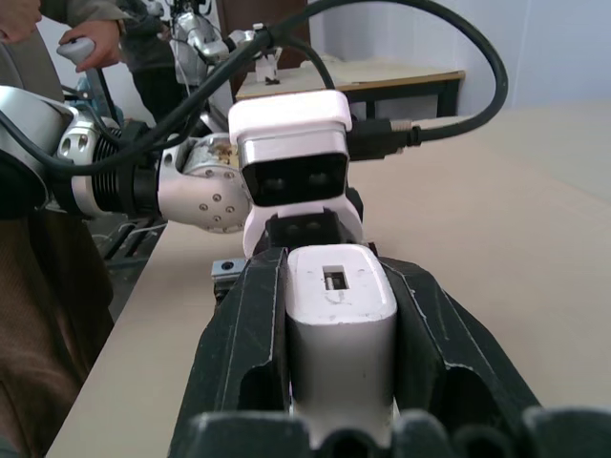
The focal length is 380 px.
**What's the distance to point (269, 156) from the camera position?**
149mm

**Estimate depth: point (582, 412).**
50mm

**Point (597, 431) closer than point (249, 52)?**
yes

